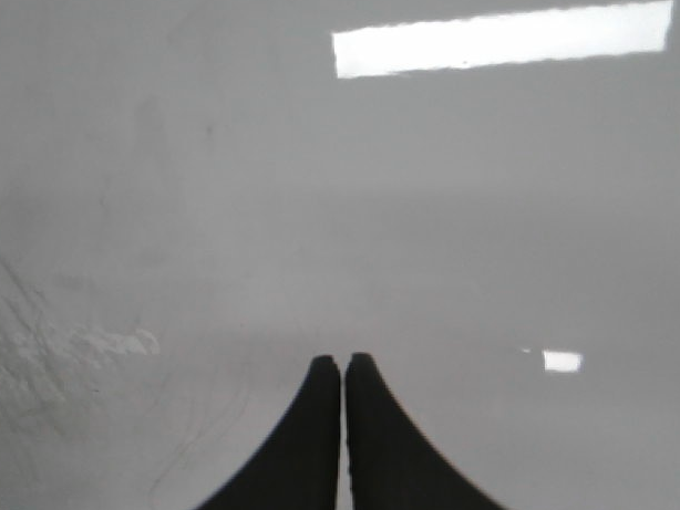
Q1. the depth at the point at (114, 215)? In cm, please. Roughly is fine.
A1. 30

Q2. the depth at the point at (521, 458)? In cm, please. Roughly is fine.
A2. 25

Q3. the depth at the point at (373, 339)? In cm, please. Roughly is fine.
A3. 27

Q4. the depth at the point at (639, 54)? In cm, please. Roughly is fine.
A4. 25

